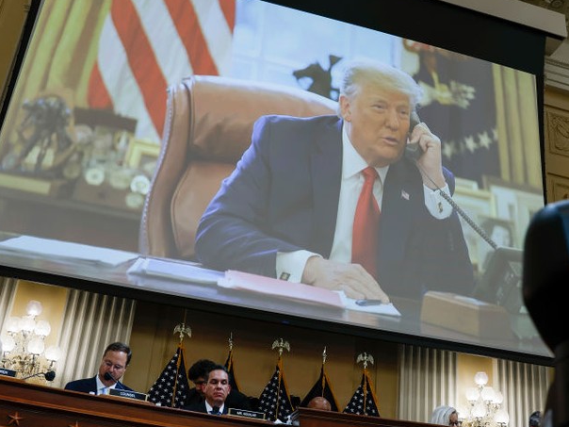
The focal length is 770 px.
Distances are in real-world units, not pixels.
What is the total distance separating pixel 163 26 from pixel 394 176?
97.5 inches

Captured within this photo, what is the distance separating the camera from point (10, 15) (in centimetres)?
742

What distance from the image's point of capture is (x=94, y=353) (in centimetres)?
626

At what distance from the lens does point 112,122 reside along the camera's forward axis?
650 centimetres

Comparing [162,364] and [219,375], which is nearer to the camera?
[219,375]

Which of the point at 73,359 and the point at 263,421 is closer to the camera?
the point at 263,421

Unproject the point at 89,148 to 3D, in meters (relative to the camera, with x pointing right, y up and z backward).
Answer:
(-1.58, 0.53, -6.35)

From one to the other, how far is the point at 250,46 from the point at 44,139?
204 cm

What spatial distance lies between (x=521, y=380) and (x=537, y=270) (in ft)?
22.7

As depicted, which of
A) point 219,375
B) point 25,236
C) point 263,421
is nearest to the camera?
point 263,421

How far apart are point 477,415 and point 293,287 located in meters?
2.16

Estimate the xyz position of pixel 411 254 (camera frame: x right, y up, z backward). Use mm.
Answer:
(1108, -362, -6667)

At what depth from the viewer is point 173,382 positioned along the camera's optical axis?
6.08 metres

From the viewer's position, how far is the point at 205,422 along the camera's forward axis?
3.84 meters

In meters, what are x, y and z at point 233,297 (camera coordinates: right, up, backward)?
(-0.40, -0.65, -5.98)

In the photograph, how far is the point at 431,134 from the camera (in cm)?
730

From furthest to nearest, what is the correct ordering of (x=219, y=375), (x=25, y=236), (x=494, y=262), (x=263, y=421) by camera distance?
(x=494, y=262) → (x=25, y=236) → (x=219, y=375) → (x=263, y=421)

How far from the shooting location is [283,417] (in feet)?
20.6

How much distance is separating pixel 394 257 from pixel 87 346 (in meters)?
2.66

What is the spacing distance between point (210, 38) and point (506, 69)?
3139 mm

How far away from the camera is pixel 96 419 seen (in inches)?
145

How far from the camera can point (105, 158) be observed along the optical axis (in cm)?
635
